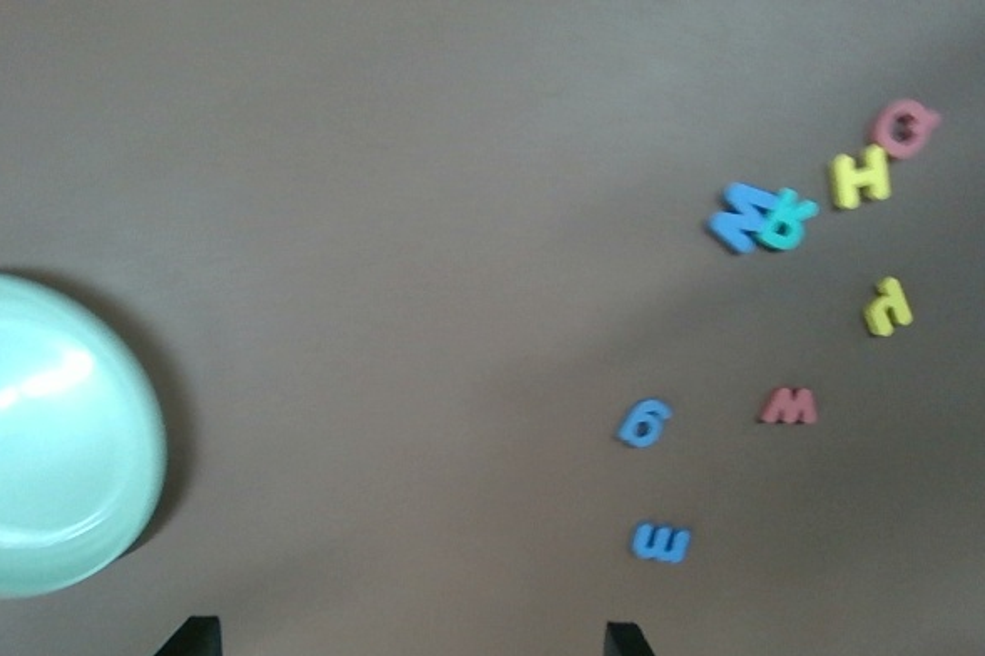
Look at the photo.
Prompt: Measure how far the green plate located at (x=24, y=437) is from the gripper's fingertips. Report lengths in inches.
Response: I'd put it at 14.1 inches.

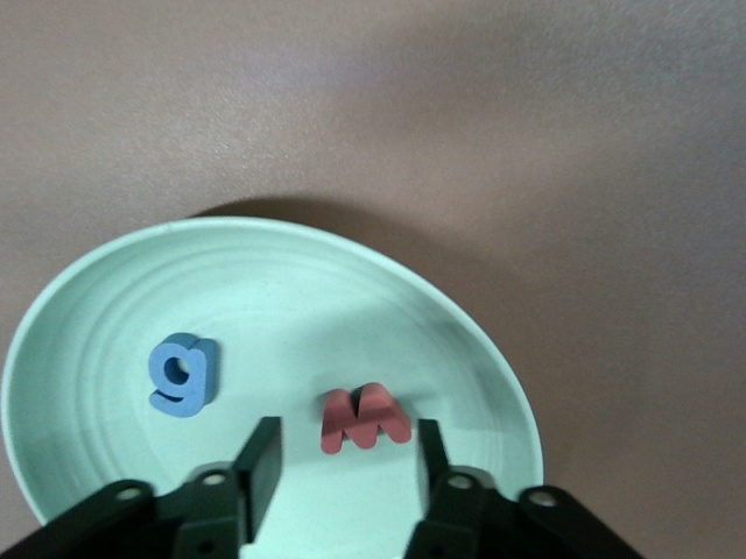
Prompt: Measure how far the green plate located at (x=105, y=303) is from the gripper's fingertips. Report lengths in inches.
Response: I'd put it at 4.1 inches.

